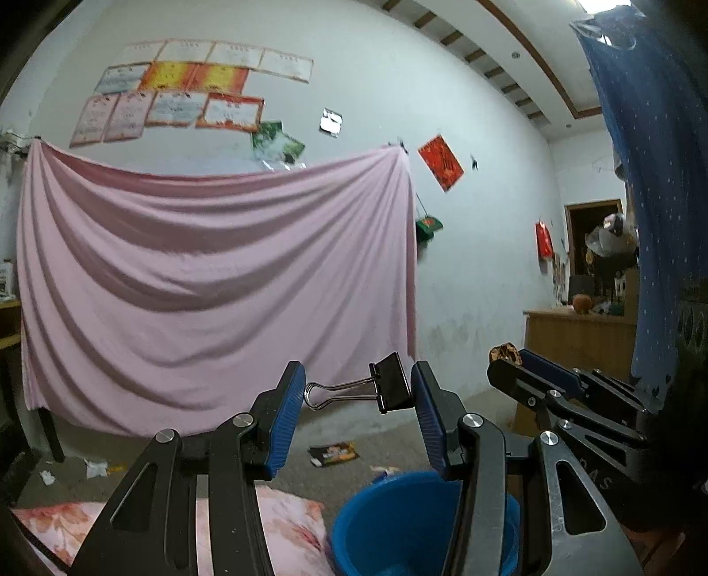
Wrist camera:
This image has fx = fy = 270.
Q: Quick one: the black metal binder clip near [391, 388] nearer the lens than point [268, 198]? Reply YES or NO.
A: YES
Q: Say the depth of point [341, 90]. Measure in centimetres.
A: about 115 centimetres
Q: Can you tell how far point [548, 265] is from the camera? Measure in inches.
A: about 97 inches
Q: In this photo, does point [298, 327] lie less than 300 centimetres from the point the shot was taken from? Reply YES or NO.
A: YES
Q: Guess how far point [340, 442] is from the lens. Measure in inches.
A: about 47 inches
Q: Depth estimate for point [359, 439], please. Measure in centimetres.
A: about 124 centimetres
